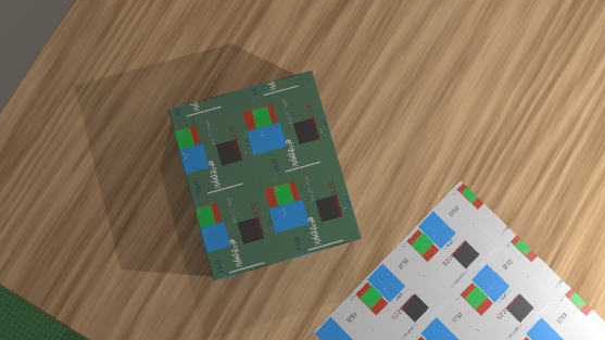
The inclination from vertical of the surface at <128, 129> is 90°.
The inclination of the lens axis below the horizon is 83°.
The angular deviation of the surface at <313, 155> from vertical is 90°.
